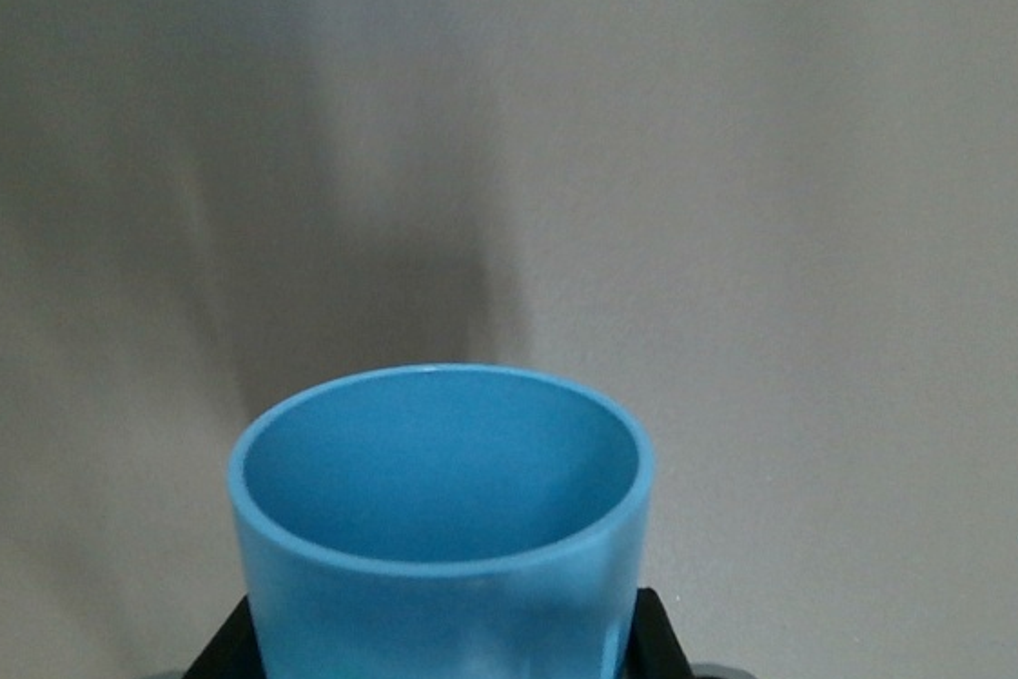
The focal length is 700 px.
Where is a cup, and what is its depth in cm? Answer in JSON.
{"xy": [443, 518], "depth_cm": 17.6}
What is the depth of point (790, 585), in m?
0.254
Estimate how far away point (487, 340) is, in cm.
22.5
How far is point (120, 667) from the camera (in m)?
0.226
